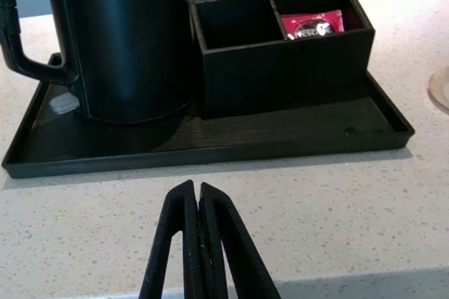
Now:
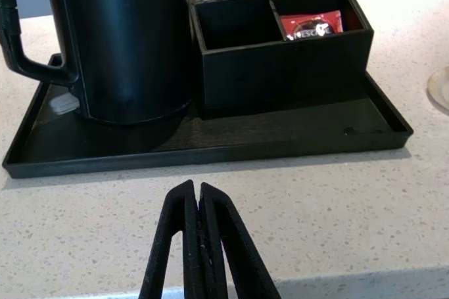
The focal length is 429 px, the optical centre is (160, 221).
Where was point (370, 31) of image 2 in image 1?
[371, 31]
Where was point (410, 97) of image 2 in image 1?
[411, 97]
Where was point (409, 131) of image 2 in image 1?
[411, 131]
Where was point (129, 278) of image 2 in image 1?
[129, 279]
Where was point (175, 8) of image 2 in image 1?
[175, 8]
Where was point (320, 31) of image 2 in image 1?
[321, 31]
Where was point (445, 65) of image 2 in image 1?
[446, 64]
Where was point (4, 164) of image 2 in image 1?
[4, 164]
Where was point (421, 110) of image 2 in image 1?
[422, 110]
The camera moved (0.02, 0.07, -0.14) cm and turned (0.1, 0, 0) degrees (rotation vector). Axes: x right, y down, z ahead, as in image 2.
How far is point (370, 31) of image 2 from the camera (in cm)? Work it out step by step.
Match in image 1: (371, 31)
Lens distortion: small
Without the rotation = (371, 31) rotated by (-0.1, 0, 0) degrees = (371, 32)
Shift in x = 371 - 370 = 1 px, too small to triangulate
Depth by eye ≈ 39.6 cm
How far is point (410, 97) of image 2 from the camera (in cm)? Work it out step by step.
Match in image 1: (411, 97)
Lens distortion: small
Without the rotation = (411, 97) rotated by (-0.1, 0, 0) degrees = (411, 98)
Shift in x = 411 - 410 = 1 px, too small to triangulate
Depth by eye ≈ 42.5 cm
